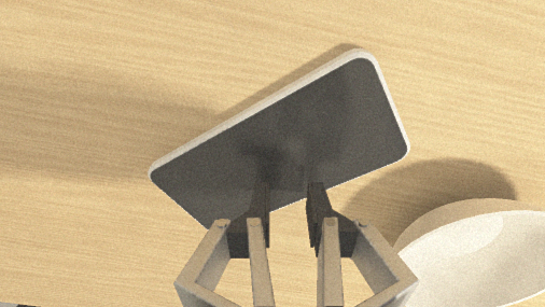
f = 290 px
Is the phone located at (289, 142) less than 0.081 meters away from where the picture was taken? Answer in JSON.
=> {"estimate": false}
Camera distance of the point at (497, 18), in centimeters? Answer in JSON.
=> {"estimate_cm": 12.6}
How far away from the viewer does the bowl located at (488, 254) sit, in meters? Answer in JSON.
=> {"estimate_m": 0.208}
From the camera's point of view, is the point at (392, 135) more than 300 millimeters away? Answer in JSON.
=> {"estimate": false}
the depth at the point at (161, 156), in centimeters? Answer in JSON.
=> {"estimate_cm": 17.5}
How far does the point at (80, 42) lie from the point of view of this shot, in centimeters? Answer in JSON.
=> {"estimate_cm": 13.7}
